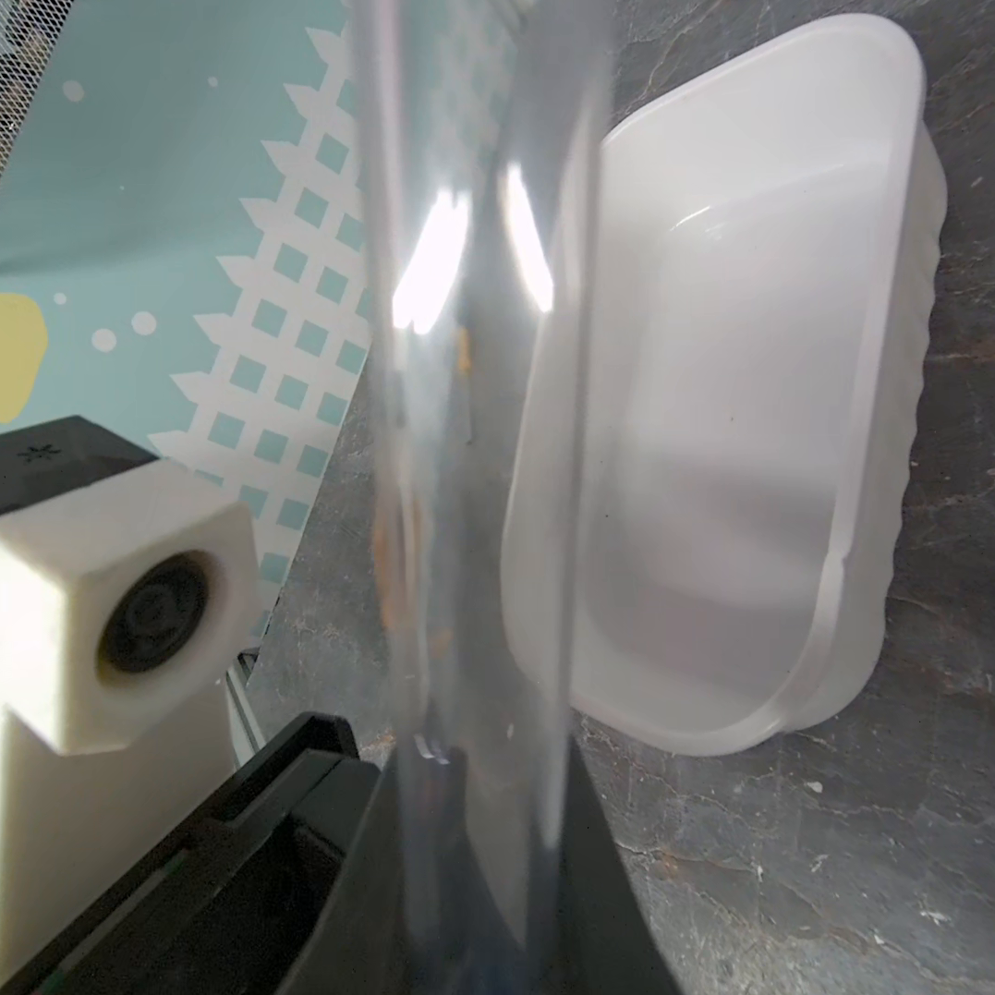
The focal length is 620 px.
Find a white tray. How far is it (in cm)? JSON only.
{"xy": [771, 176], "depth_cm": 28.9}
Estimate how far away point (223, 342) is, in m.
0.644
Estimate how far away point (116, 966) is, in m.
0.103
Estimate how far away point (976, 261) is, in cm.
22.3
